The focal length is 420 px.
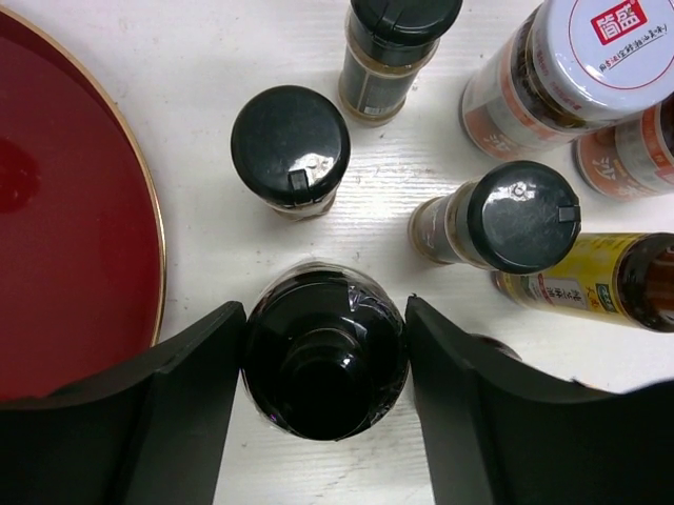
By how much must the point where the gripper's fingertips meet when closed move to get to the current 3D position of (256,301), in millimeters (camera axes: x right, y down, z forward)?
(-43, 7, 94)

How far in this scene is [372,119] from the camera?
0.24 metres

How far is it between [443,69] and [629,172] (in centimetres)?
11.8

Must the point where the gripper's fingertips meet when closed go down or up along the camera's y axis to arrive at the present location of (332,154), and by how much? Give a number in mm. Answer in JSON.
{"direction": "up", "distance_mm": 54}

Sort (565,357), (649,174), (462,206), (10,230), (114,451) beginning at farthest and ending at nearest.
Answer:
1. (565,357)
2. (10,230)
3. (649,174)
4. (462,206)
5. (114,451)

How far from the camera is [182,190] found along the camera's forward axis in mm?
241

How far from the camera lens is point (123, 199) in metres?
0.23

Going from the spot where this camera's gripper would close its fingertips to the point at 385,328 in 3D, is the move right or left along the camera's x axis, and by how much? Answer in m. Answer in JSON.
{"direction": "right", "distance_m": 0.019}

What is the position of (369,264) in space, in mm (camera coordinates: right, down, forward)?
(18, 5, 248)

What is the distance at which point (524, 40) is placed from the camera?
0.17m

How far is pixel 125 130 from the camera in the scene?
211 mm

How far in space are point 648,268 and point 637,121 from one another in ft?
0.33

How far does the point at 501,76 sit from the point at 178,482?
0.20 metres

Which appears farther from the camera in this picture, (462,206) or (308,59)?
(308,59)

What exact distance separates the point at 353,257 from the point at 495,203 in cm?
11.5

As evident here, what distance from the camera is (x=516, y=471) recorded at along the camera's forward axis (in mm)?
61

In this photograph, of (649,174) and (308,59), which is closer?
(649,174)

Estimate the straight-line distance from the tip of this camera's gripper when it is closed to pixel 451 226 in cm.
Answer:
6.5

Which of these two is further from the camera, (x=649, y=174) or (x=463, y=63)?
(x=463, y=63)

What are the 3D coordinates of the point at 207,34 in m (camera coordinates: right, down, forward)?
(-0.077, -0.131, 0.241)

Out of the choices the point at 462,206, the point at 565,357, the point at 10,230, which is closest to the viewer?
the point at 462,206

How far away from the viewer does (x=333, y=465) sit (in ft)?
0.81

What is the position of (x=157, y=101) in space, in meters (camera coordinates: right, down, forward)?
(-0.106, -0.090, 0.240)

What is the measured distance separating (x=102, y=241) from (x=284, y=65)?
14.7 centimetres

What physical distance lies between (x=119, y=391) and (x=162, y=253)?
0.15 metres

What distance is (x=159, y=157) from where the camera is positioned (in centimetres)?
24.0

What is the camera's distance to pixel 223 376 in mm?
118
